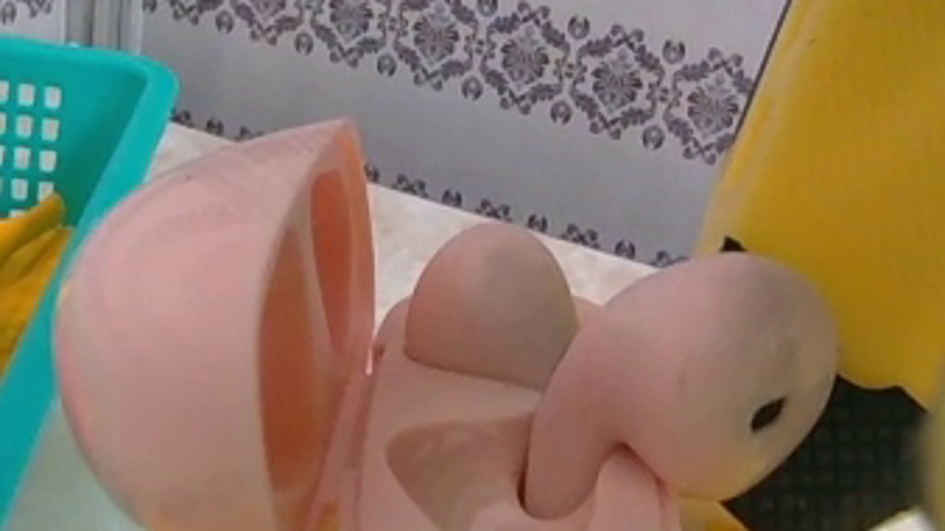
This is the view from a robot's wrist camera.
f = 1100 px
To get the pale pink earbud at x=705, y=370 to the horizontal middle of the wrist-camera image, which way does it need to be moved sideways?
left
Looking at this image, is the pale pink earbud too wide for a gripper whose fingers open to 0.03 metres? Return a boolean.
False
